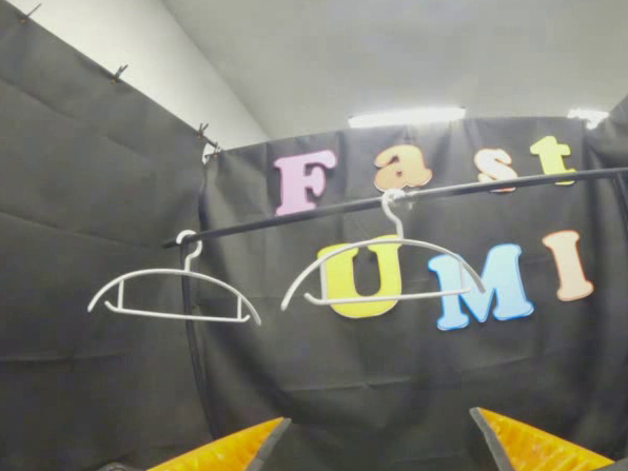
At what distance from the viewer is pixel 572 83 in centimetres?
190.9

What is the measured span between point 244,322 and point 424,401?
2.428ft

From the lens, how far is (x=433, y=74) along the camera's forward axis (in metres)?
2.261

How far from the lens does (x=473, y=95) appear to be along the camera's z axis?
7.914 ft

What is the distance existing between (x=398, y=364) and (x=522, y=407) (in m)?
0.471

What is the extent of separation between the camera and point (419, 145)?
1361 millimetres

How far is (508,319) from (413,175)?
2.434ft

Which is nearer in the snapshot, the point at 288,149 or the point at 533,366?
the point at 533,366

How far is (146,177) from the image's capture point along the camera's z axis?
119.0cm

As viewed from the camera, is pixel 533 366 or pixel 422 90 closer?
pixel 533 366

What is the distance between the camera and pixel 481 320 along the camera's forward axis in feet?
3.280

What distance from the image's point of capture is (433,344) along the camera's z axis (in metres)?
1.020

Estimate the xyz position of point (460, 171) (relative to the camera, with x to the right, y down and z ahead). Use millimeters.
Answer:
(603, -314, 1288)

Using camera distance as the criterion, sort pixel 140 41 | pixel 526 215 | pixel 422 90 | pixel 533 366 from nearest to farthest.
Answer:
1. pixel 533 366
2. pixel 526 215
3. pixel 140 41
4. pixel 422 90

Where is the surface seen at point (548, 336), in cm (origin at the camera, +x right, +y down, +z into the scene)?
(77.6, 38.9, 88.6)

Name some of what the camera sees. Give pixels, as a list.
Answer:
- black rail [439, 192]

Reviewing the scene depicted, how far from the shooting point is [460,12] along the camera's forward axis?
1.579m

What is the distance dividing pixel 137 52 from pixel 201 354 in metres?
1.785
